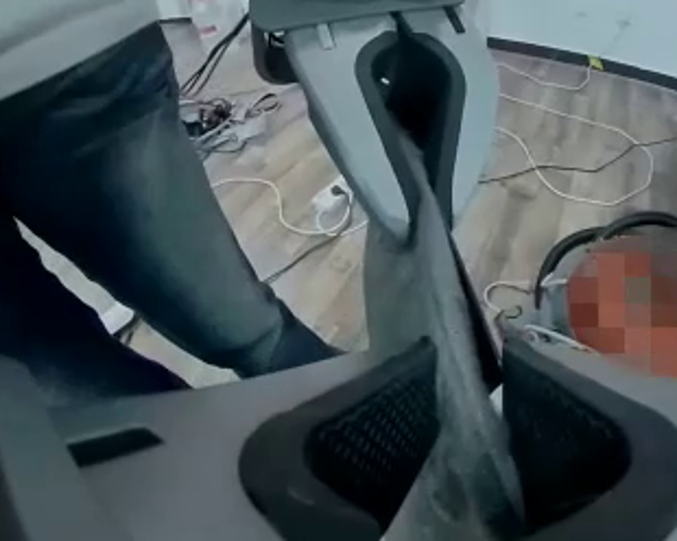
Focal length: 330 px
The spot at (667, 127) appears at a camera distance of eighty-eight centimetres.
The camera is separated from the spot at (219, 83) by one hundred eighty-nine centimetres.
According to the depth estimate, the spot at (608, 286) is thirty-one centimetres from the camera.
